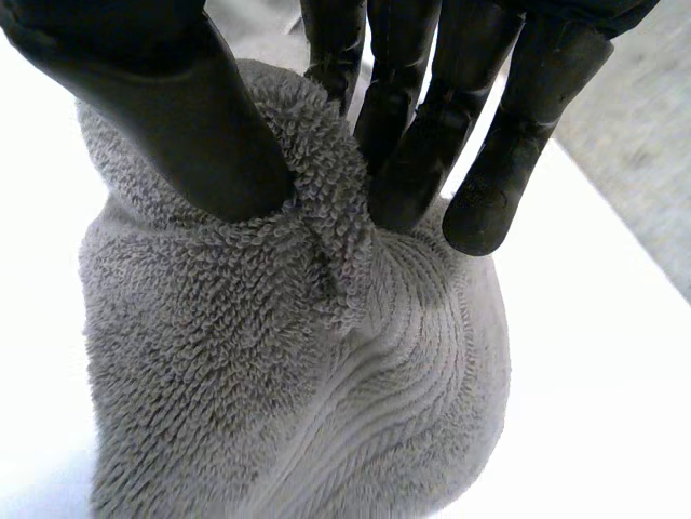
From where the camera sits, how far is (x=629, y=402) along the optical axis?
1.348 feet

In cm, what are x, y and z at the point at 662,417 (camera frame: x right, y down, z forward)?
(32.2, 16.2, 42.3)

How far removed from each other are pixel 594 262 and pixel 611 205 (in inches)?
6.89

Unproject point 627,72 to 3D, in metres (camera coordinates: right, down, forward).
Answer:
(0.405, -0.258, 0.595)

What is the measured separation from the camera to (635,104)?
0.597 metres

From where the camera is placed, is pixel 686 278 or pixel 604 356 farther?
pixel 686 278

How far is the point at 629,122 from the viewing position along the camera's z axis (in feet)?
1.988

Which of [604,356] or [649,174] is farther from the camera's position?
[649,174]

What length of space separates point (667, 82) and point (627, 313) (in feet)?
1.057

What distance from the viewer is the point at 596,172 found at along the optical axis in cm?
65.1

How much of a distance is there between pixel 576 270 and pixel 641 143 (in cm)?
25.9

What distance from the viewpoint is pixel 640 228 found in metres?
0.624

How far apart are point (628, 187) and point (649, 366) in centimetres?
28.8

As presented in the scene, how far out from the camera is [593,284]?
49.6 centimetres

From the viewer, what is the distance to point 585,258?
52.0cm

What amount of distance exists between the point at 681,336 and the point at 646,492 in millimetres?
271

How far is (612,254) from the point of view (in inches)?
22.22

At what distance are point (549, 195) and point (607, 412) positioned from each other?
287 millimetres

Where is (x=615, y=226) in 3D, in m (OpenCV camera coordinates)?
(0.401, -0.043, 0.617)

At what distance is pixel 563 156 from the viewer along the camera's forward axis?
26.09 inches
